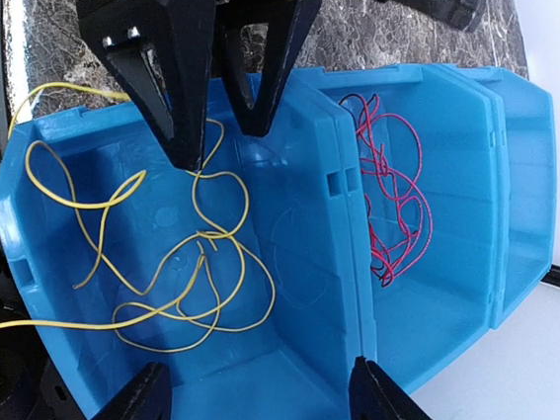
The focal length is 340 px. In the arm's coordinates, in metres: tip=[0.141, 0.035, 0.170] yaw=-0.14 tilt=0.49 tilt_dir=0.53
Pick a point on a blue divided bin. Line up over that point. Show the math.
Blue divided bin: pixel (270, 384)
Where the gripper would land: (176, 251)
Offset right in the picture ≈ 0.056 m
Offset up in the picture ≈ -0.104 m
Picture right, in the arm's axes = (cos(yaw), sin(yaw)) = (cos(-0.14), sin(-0.14)) = (0.990, -0.140)
Picture up, in the arm's axes = (-sin(yaw), cos(yaw)) = (0.140, 0.990)
Move = offset right × picture right + offset up × picture up = 0.056 × (0.990, -0.140) + (-0.104) × (0.140, 0.990) = (0.041, -0.111) m
New position = tip + move = (0.141, 0.035) + (0.041, -0.111) = (0.182, -0.076) m
Distance to move = √(0.041² + (-0.111)²) = 0.118 m
Already lined up (within 0.02 m)? 0.118 ≥ 0.02, so no
